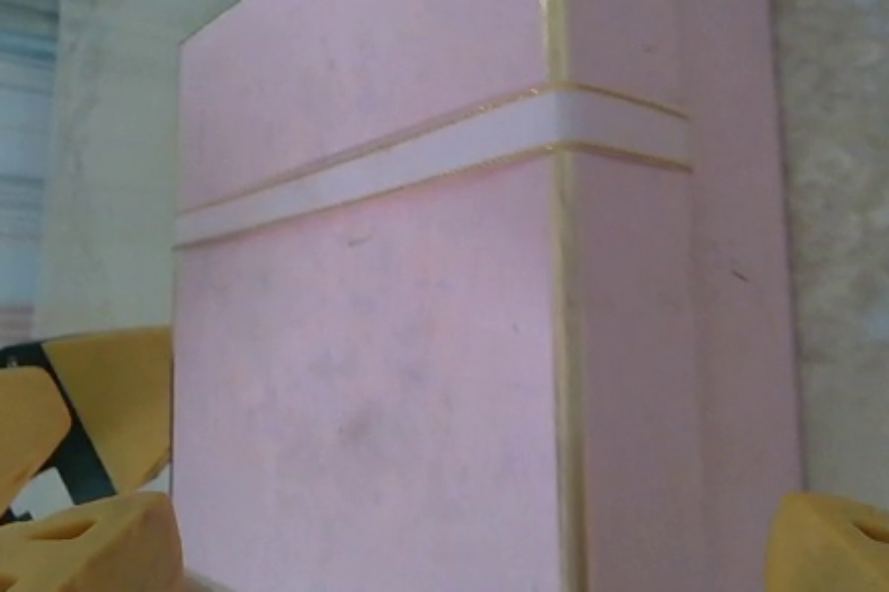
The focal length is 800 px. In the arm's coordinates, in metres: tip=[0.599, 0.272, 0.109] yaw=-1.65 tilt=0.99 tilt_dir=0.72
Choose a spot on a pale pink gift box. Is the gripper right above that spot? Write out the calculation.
Pale pink gift box: pixel (483, 447)
Going straight down, the gripper lands at: (627, 500)
Offset right in the picture ≈ -0.023 m
Offset up in the picture ≈ 0.006 m
Picture right, in the arm's axes = (cos(yaw), sin(yaw)) = (cos(-1.65), sin(-1.65)) = (-0.079, -0.997)
Picture up, in the arm's axes = (-sin(yaw), cos(yaw)) = (0.997, -0.079)
Move = offset right × picture right + offset up × picture up = -0.023 × (-0.079, -0.997) + 0.006 × (0.997, -0.079) = (0.008, 0.022) m
Goal = tip + move = (0.599, 0.272) + (0.008, 0.022) = (0.607, 0.294) m
Length of the move = √(0.008² + 0.022²) = 0.023 m
Lined up (within 0.02 m)? 0.023 ≥ 0.02, so no
